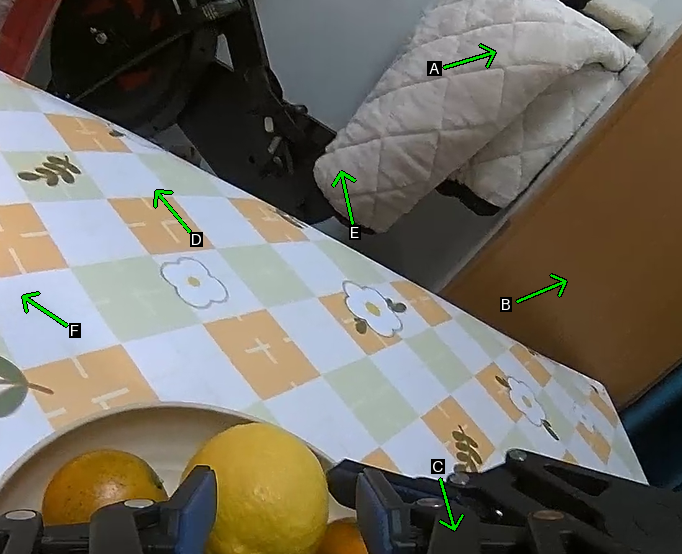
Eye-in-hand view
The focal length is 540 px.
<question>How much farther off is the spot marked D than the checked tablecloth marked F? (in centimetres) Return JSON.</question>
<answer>{"value_cm": 13.4}</answer>
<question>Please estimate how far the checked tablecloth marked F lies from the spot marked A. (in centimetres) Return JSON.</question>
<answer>{"value_cm": 71.6}</answer>
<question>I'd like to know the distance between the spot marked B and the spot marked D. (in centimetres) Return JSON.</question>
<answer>{"value_cm": 53.8}</answer>
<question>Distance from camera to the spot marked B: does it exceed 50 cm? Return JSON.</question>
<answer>{"value": true}</answer>
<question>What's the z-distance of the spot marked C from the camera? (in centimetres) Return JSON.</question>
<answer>{"value_cm": 9.0}</answer>
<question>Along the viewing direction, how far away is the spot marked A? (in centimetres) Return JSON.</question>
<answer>{"value_cm": 72.7}</answer>
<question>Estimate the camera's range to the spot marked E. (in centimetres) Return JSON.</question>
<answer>{"value_cm": 82.6}</answer>
